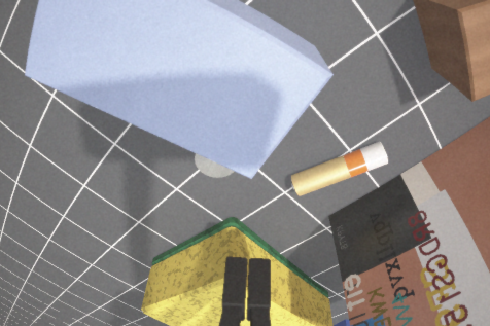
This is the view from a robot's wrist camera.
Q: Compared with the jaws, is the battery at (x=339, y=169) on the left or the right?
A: right
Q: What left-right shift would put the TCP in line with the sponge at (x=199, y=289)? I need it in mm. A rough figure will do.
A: left: 25
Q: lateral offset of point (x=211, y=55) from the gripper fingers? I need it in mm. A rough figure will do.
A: left: 8
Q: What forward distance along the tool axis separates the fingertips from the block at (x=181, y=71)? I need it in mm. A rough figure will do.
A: 10
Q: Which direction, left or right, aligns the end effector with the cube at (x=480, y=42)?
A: right
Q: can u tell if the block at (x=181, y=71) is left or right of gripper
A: left
